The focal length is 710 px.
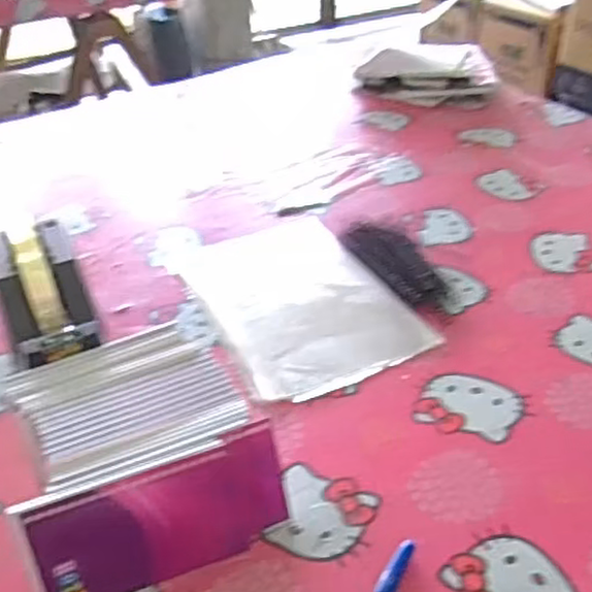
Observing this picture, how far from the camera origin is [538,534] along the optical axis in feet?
1.566

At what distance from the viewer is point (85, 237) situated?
81.4cm

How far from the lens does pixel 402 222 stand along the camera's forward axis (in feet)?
2.668

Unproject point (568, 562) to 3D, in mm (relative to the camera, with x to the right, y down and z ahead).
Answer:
(179, 175, 460)

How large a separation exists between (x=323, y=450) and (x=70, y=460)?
191 millimetres

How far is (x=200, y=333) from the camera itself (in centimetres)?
67.3

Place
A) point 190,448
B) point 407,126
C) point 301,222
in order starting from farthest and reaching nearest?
point 407,126
point 301,222
point 190,448

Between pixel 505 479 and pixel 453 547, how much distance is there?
7.5cm

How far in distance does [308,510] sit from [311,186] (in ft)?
1.638

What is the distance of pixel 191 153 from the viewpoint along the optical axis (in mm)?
1020

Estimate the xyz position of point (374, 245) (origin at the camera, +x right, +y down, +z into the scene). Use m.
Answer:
(0.083, -0.052, 0.750)

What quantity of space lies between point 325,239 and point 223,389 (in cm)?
31.6

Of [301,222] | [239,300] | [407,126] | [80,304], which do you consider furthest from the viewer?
[407,126]

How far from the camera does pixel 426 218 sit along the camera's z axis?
2.707 ft

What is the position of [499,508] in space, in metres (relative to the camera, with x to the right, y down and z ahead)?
(0.143, 0.150, 0.496)

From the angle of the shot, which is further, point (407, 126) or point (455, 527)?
point (407, 126)

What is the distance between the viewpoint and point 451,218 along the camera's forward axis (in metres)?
0.820

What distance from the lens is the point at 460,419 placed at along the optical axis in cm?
56.4

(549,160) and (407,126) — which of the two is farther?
(407,126)

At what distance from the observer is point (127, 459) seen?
0.450 metres

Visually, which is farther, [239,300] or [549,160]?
[549,160]

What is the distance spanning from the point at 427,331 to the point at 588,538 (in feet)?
0.741

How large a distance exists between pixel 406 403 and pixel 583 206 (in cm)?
40.7
